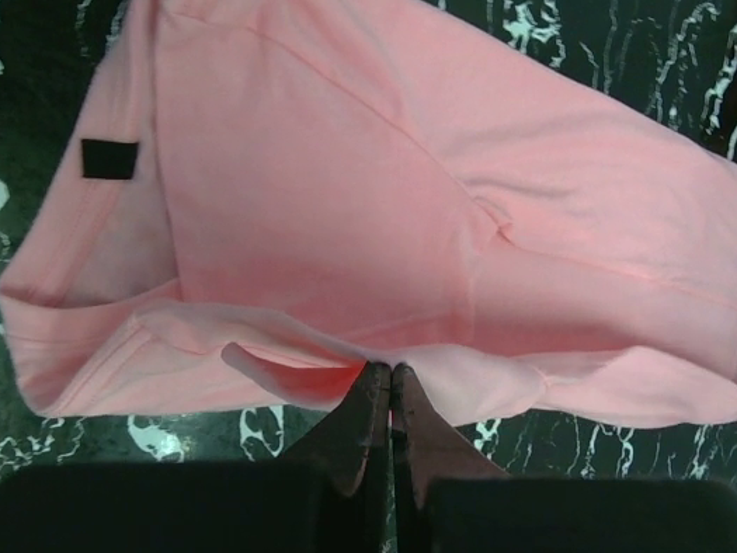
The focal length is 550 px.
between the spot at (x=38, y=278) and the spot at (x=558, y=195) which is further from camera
The spot at (x=558, y=195)
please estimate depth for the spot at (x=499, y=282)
35.6 cm
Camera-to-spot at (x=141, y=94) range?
23.1 cm
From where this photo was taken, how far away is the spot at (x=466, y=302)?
34.4 cm
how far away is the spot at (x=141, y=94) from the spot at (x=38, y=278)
8.8 cm
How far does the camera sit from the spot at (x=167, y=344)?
22.1 cm
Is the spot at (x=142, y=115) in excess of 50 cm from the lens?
No
